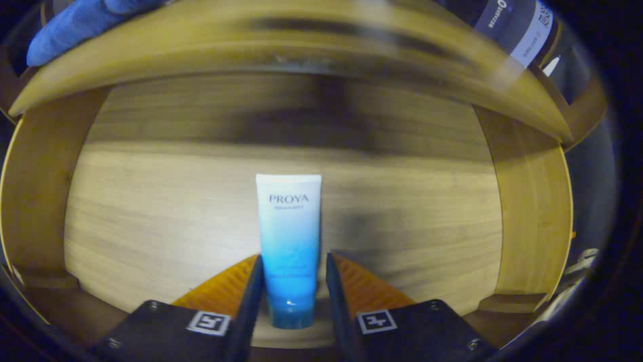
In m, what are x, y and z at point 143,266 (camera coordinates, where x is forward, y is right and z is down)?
(0.130, -0.148, 0.086)

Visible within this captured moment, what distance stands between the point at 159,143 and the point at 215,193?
8.9cm

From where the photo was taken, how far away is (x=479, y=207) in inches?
7.47

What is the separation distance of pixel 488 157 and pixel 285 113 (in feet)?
0.795

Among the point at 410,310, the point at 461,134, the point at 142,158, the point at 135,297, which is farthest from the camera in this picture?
the point at 461,134

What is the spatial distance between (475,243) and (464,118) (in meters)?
0.173

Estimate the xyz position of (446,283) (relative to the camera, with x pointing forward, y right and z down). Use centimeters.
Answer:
(15.8, 11.7, 10.7)

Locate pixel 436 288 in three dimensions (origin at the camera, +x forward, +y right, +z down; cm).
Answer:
(15.6, 10.5, 10.9)

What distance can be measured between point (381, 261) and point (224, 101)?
225mm

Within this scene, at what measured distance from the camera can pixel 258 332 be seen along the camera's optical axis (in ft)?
0.425

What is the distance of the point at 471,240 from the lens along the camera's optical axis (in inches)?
6.93

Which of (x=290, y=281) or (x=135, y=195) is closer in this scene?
(x=290, y=281)

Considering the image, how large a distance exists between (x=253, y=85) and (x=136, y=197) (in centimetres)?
17.8

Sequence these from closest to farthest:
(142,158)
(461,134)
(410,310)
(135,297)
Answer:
1. (410,310)
2. (135,297)
3. (142,158)
4. (461,134)

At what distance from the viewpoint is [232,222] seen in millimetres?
160

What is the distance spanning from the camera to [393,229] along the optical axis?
17.2 cm

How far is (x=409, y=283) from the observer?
157 millimetres

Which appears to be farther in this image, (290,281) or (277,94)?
(277,94)

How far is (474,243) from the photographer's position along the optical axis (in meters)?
0.175

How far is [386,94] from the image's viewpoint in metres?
0.226

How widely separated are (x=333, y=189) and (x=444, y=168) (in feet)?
0.386

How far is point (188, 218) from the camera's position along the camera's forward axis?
0.155 m
